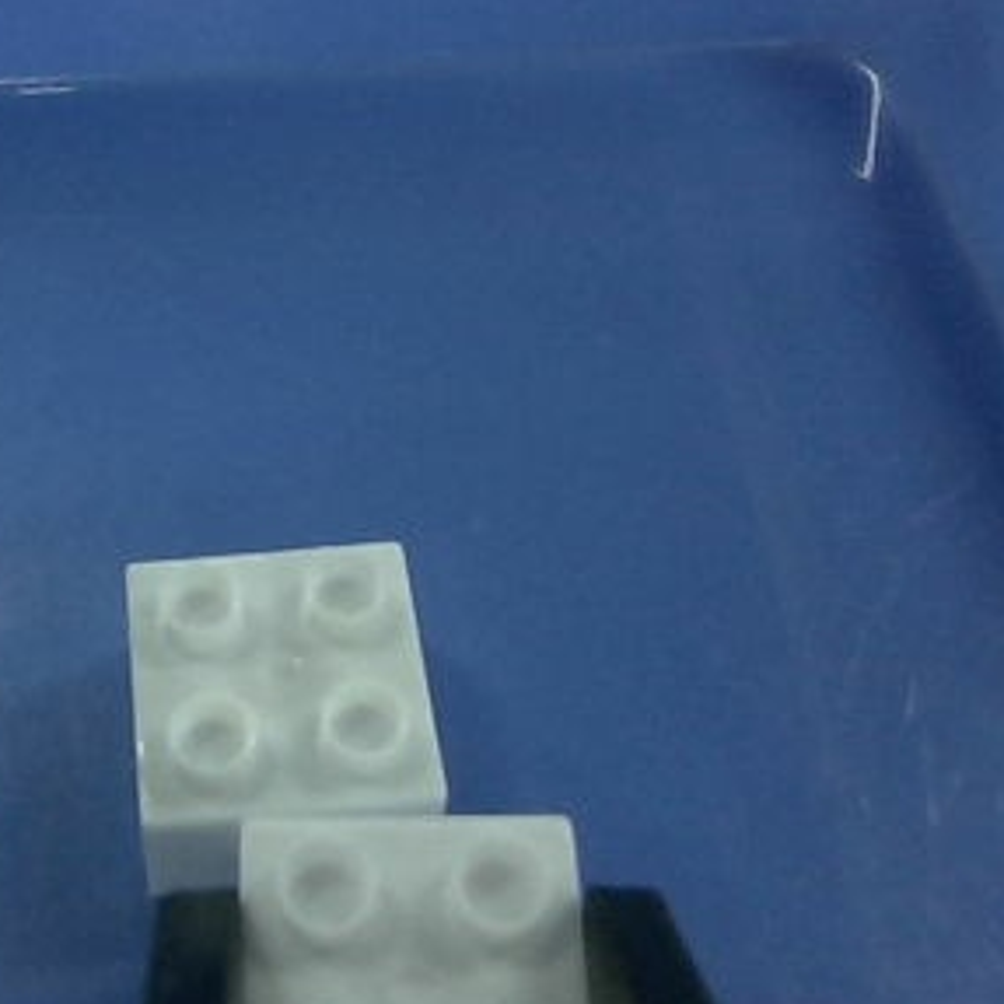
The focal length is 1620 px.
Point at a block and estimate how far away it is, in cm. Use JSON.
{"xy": [271, 659], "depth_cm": 17.5}
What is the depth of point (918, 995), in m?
0.174
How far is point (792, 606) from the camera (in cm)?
20.4
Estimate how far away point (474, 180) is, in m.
0.248
